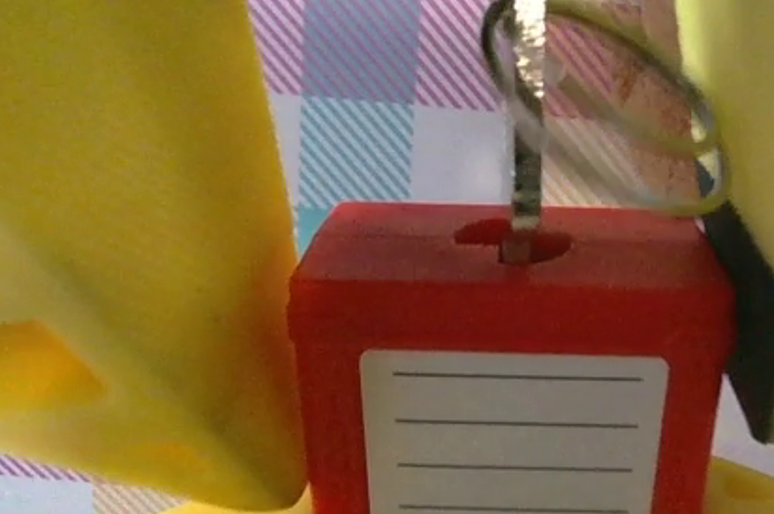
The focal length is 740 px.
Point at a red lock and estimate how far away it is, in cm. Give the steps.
Location: (513, 417)
Endpoints: (306, 431), (708, 439)
Size in the image = √((708 - 306)² + (439 - 431)²) = 402 px
True size ≈ 3.5 cm
Depth = focal length · true size / size in the image = 740 · 3.5 / 402 = 6.4 cm
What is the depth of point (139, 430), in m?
0.05
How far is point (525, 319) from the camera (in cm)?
6.0
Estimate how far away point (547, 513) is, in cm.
6.7
